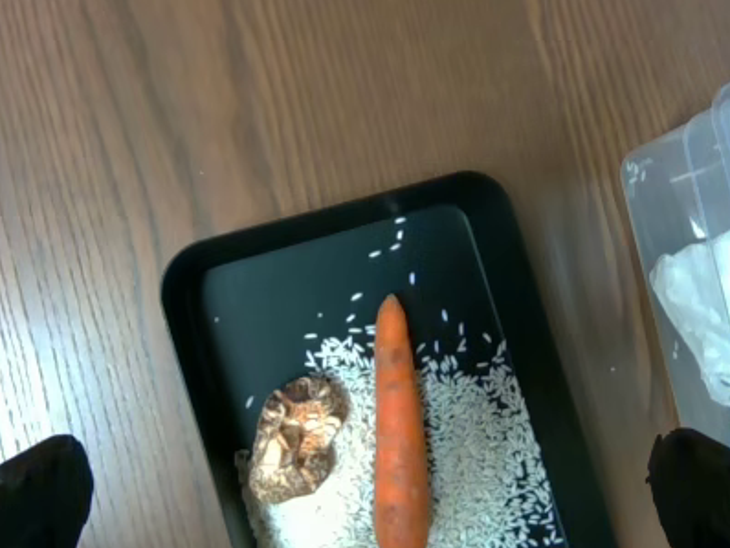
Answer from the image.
### Please estimate how far the shallow black tray at 277,274 lies ahead of the gripper tips along its pointing axis.
[A] 370 millimetres
[B] 632 millimetres
[C] 217 millimetres
[C] 217 millimetres

### Where do I need to move, side to side and up and down, to be pointing at the white rice at 488,481?
[A] left 67 millimetres, up 193 millimetres
[B] right 67 millimetres, up 193 millimetres
[C] right 67 millimetres, down 193 millimetres
[D] left 67 millimetres, down 193 millimetres
[C] right 67 millimetres, down 193 millimetres

### If the end effector should aim straight at the carrot at 402,475, what in-plane move is needed?
[A] right 16 millimetres, down 164 millimetres
[B] right 16 millimetres, up 164 millimetres
[A] right 16 millimetres, down 164 millimetres

### What is the lateral distance, with direction, from the gripper tips to the shallow black tray at 277,274?
[A] left 51 millimetres
[B] right 51 millimetres
[A] left 51 millimetres

### how far is the carrot at 402,475 in front of gripper along the direction its pointing
[A] 153 millimetres
[B] 357 millimetres
[C] 234 millimetres
[A] 153 millimetres

